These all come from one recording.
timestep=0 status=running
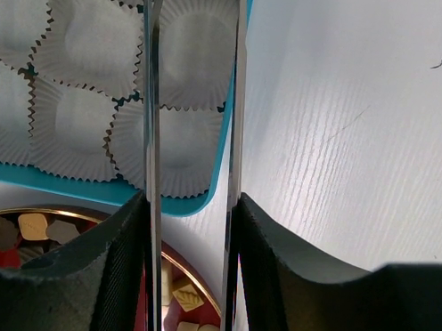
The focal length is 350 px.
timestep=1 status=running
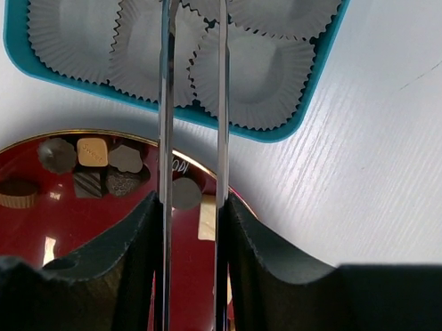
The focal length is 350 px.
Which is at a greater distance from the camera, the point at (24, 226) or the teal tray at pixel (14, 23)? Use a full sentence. Of the point at (24, 226) and the teal tray at pixel (14, 23), the camera is farther from the point at (24, 226).
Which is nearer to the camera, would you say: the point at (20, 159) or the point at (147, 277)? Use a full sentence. Of the point at (20, 159) and the point at (147, 277), the lower depth value goes to the point at (147, 277).
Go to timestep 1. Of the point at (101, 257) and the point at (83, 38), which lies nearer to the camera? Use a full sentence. Of the two, the point at (101, 257) and the point at (83, 38), the one nearest the camera is the point at (101, 257).
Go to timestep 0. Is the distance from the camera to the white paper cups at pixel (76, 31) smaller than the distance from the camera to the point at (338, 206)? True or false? true
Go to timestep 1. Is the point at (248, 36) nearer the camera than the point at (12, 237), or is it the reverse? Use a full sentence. Comparing the point at (248, 36) and the point at (12, 237), the smaller distance from the camera belongs to the point at (248, 36).
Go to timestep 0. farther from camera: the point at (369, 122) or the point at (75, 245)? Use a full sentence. Looking at the point at (369, 122) and the point at (75, 245), the one further back is the point at (369, 122).
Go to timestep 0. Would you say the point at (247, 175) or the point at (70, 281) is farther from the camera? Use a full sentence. As for the point at (247, 175) and the point at (70, 281), the farther away is the point at (247, 175).
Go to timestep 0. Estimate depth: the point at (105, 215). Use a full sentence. The point at (105, 215) lies at roughly 10.2 inches from the camera.
